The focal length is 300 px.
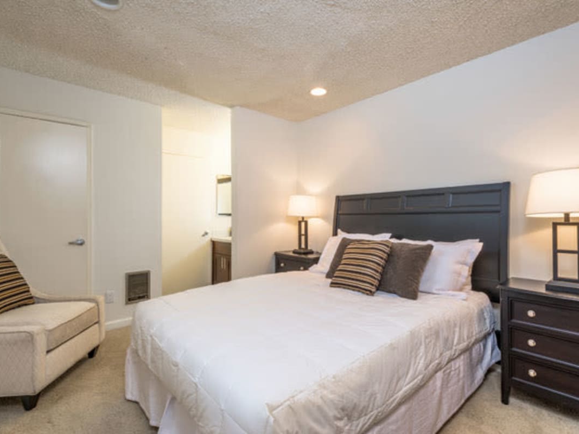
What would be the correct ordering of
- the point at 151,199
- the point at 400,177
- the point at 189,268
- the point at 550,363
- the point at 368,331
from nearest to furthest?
1. the point at 368,331
2. the point at 550,363
3. the point at 400,177
4. the point at 151,199
5. the point at 189,268

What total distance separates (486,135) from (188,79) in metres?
2.67

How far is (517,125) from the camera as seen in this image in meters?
2.27

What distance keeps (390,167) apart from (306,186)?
1240 mm

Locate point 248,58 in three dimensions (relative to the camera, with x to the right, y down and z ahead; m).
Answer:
(-0.33, -1.28, 2.47)

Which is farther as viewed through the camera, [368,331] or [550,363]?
[550,363]

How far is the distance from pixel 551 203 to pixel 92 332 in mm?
3375

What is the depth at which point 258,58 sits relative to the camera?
8.07ft

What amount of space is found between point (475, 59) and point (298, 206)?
7.05ft

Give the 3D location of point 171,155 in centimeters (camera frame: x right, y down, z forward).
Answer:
(-175, -91, 458)

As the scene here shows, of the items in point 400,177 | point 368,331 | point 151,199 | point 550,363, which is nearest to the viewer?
point 368,331

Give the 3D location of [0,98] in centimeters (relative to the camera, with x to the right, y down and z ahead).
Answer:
(-253, -104, 273)

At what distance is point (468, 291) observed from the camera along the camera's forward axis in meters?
2.22

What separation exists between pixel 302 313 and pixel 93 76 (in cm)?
290

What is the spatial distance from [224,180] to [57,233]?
8.08ft

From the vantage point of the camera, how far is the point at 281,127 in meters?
4.03

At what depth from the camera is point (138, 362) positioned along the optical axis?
6.33 feet

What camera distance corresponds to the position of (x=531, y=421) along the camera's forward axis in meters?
1.72

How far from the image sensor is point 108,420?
1800 mm

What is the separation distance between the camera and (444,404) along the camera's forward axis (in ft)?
5.43

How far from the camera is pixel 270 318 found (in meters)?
1.61

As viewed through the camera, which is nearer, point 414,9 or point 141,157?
point 414,9

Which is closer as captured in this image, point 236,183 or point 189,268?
point 236,183
